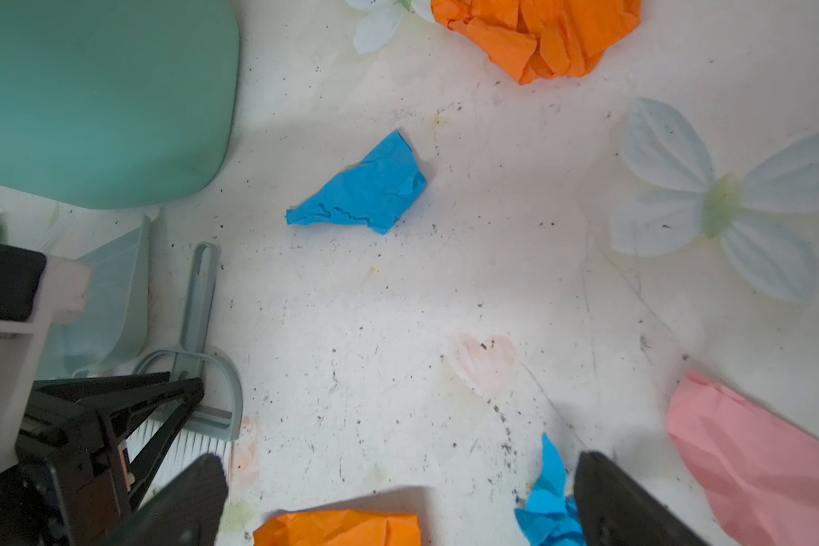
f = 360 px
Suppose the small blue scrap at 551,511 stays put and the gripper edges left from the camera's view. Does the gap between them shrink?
No.
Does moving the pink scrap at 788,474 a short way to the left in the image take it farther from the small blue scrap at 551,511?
No.
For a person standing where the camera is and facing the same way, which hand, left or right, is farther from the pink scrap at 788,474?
Left.
